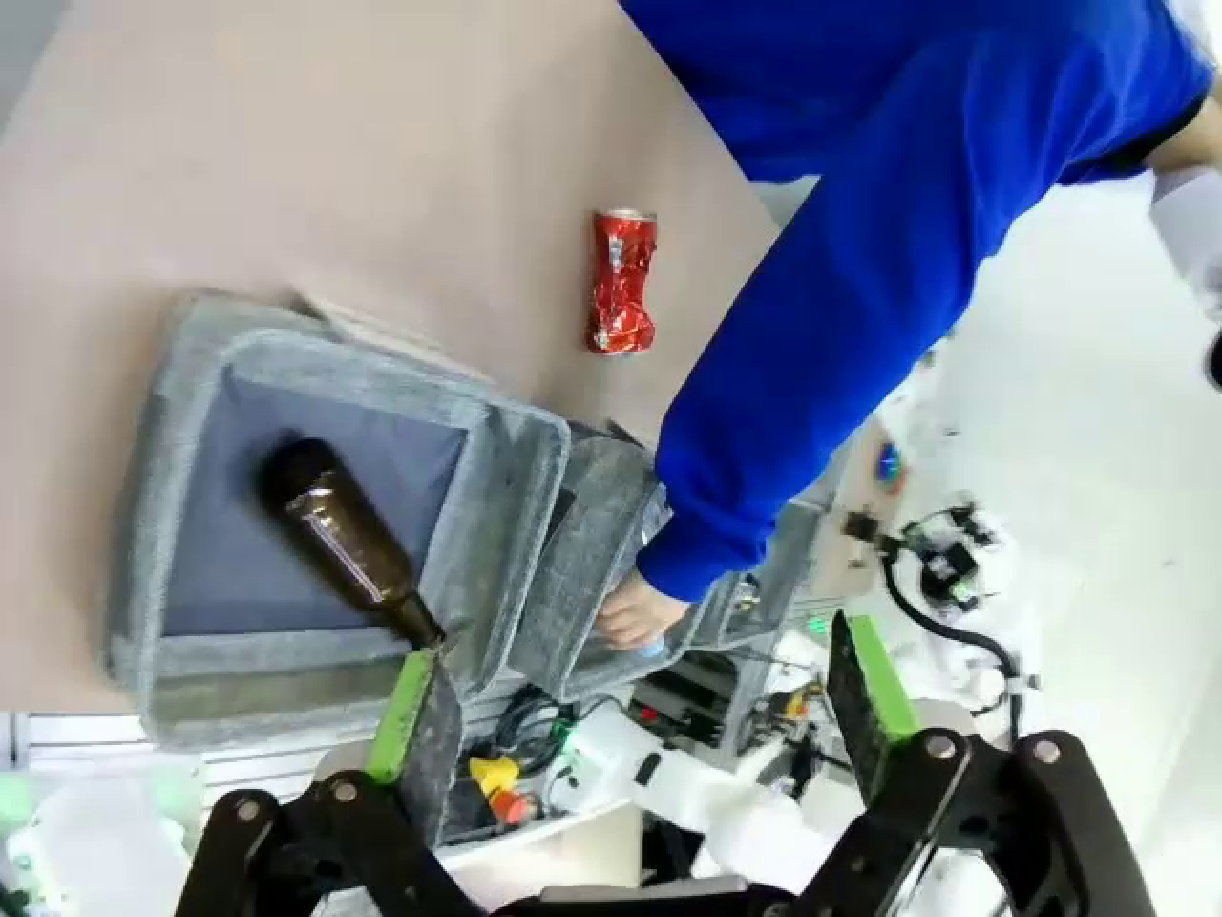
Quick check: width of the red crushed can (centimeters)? approximately 4.7 cm
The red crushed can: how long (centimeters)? approximately 12.1 cm
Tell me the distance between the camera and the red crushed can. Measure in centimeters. approximately 55.9 cm
